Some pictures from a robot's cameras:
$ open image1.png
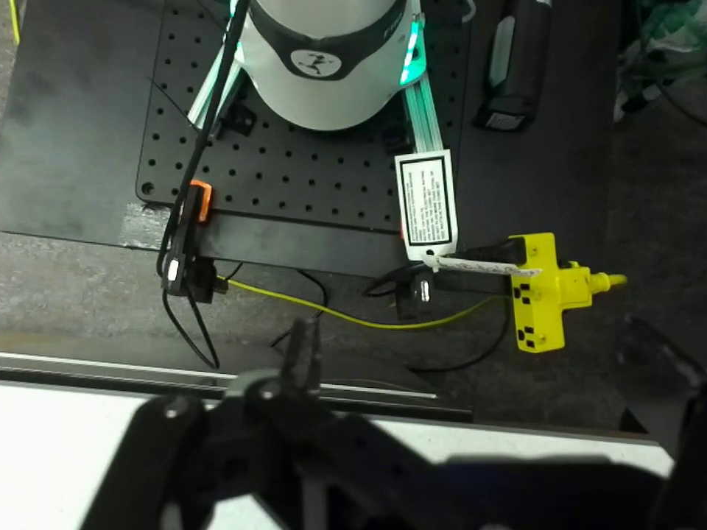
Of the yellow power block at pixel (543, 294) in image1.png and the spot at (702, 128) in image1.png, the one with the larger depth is the spot at (702, 128) in image1.png.
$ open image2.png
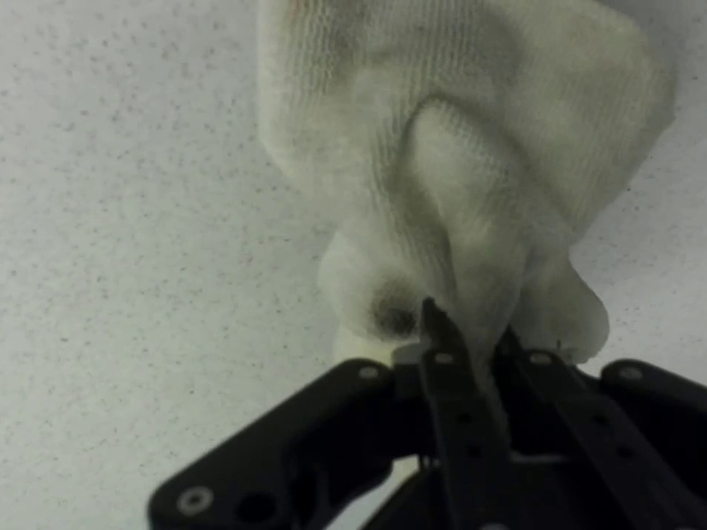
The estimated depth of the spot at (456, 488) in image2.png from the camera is 0.078 metres.
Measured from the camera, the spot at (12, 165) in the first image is 0.521 metres away.
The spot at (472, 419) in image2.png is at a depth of 0.097 metres.
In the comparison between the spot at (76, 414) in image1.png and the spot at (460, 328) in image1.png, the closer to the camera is the spot at (76, 414) in image1.png.
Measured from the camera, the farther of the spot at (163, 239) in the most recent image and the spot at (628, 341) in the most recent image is the spot at (628, 341) in the most recent image.
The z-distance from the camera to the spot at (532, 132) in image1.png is 0.533 metres.
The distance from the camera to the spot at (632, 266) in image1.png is 1.357 metres.
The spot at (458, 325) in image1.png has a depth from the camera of 1.352 metres.
